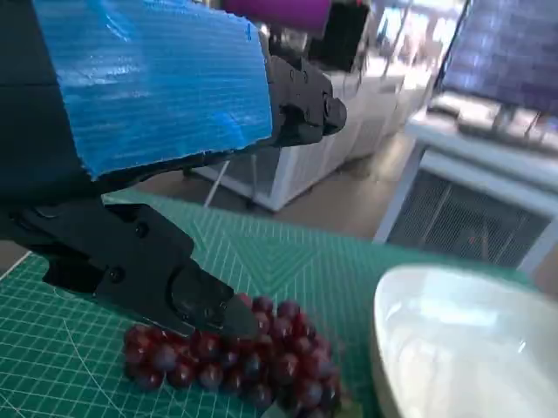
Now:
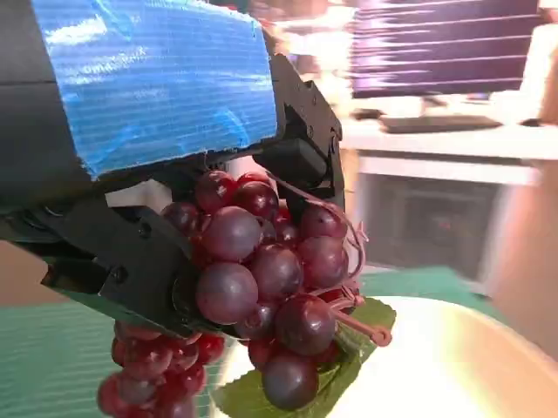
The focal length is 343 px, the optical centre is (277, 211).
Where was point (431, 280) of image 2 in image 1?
[509, 279]
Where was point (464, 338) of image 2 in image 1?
out of view
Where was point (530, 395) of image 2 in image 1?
out of view
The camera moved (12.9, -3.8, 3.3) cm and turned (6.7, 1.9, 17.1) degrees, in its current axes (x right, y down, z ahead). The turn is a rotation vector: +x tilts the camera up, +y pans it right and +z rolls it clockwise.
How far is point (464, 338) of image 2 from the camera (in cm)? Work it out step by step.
In image 1: out of view, so can't triangulate
Depth by eye ≈ 29.3 cm
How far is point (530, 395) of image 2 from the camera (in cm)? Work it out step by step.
In image 1: out of view, so can't triangulate
Depth by eye ≈ 23.9 cm
